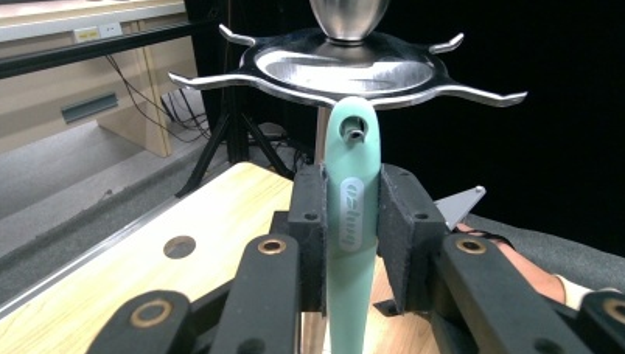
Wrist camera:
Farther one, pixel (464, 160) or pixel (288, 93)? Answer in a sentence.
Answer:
The more distant is pixel (464, 160).
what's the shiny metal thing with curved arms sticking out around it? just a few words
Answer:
a rack with hooks
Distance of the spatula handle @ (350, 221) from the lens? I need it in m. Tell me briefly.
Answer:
Looks like 0.11 metres.
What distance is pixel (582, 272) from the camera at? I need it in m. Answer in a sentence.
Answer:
It's roughly 1.26 metres from the lens.
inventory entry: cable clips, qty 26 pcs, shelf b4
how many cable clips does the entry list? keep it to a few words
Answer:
26 pcs
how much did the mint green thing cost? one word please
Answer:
unknown
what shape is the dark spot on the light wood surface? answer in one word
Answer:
round
